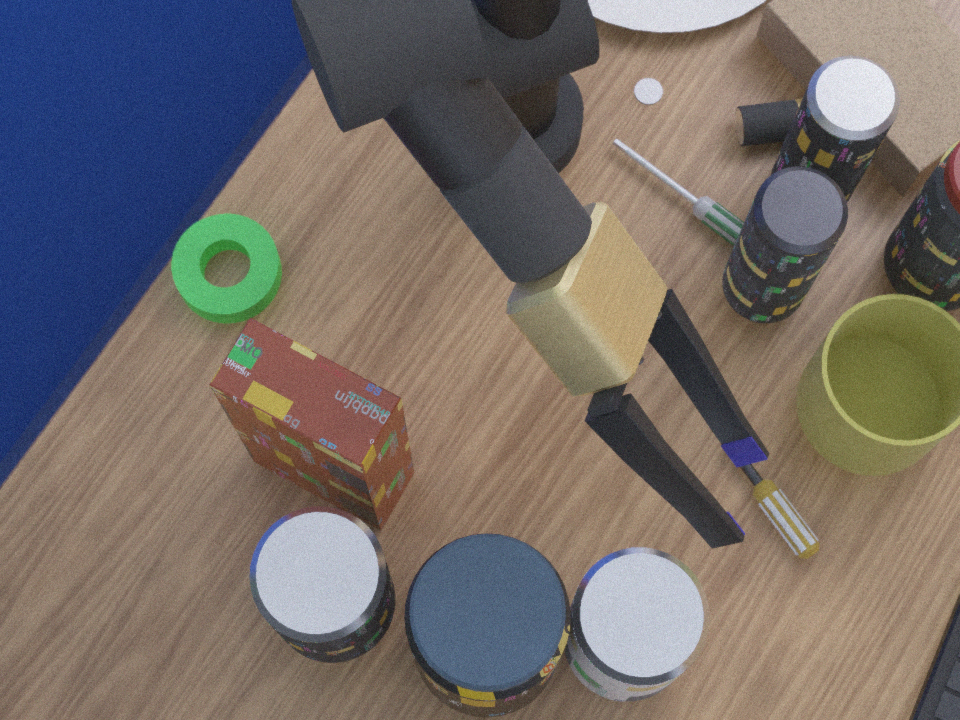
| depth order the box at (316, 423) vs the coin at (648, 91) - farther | the coin |
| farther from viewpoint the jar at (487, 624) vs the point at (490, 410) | the point at (490, 410) |
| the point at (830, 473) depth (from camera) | 1020 millimeters |
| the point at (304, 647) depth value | 918 millimeters |
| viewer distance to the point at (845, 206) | 929 millimeters |
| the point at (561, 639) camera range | 865 millimeters |
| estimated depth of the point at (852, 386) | 1032 millimeters |
